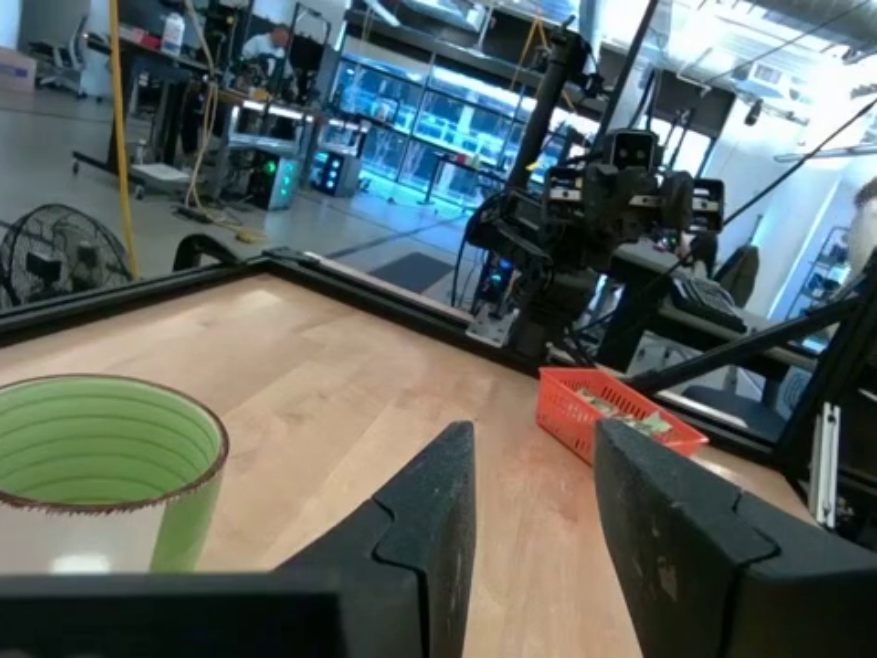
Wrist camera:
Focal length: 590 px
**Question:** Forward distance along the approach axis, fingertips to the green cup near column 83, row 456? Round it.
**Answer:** Approx. 11 centimetres

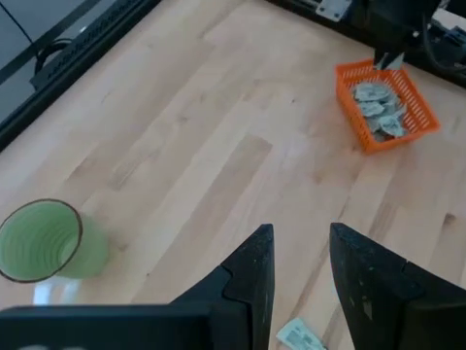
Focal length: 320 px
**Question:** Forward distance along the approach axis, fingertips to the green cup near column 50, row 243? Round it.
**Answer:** Approx. 24 centimetres

